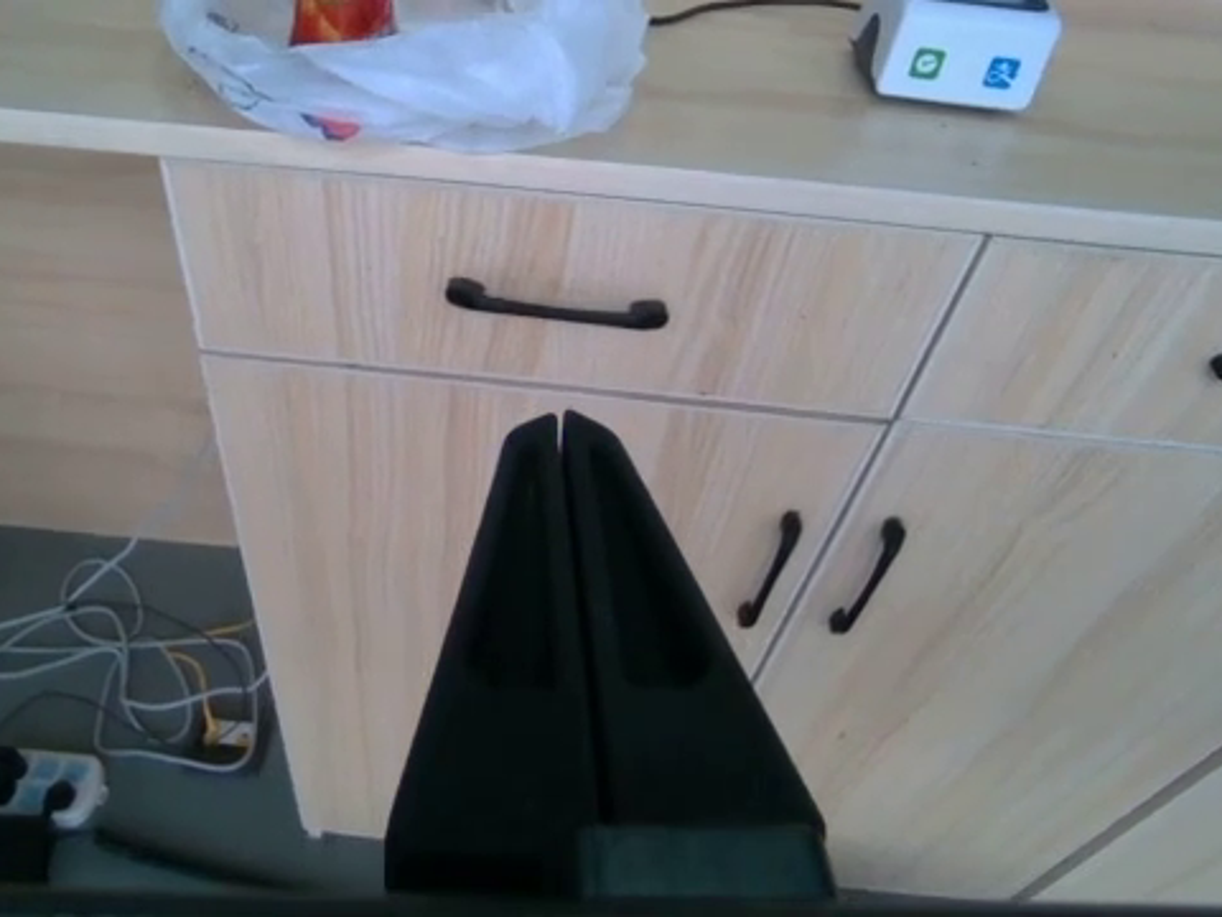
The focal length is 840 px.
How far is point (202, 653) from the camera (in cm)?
124.9
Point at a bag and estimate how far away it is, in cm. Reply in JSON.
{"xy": [492, 80], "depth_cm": 36.4}
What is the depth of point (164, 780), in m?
1.14
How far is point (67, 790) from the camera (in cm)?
108.9
